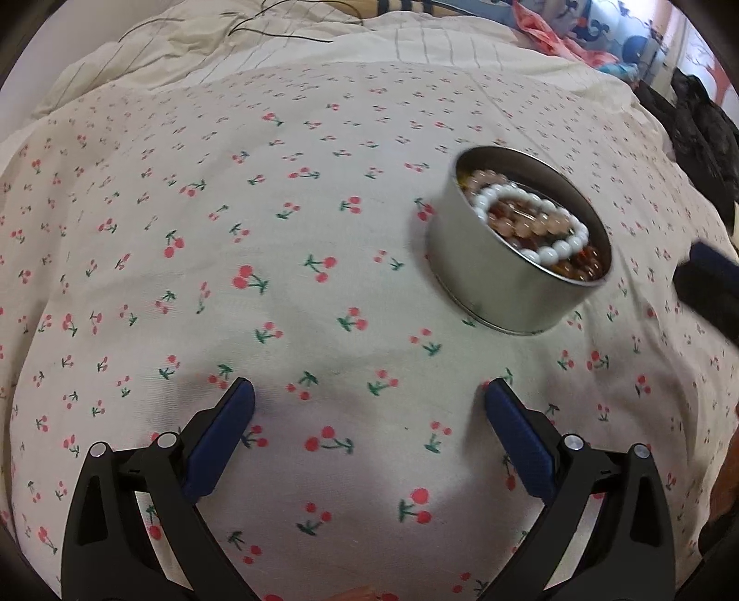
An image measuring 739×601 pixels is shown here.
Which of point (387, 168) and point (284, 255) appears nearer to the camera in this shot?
point (284, 255)

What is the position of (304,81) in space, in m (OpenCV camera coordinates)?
(-0.076, -0.266, 0.263)

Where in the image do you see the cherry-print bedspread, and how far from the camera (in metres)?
[277,278], 0.132 metres

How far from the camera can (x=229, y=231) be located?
14.3cm

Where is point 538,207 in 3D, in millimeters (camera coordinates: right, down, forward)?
(91, -50, 126)

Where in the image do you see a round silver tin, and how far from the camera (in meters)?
(504, 278), 0.107 meters

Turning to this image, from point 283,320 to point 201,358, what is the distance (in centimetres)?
4.5

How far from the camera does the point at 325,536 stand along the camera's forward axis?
7.3 cm

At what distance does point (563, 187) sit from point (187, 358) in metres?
0.230

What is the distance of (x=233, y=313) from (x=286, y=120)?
0.579ft

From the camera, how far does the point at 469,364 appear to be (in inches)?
4.66

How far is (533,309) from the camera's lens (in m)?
0.112

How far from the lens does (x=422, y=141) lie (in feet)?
0.667

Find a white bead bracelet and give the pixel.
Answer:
(531,222)

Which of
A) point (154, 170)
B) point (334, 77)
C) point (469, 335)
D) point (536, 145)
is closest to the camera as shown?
point (469, 335)

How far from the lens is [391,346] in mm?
120

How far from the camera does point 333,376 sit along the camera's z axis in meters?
0.114

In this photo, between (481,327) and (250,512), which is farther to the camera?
(481,327)

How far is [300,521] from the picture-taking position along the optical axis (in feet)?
0.251

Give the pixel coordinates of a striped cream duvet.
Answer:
[324, 51]

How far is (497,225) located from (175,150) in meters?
0.246
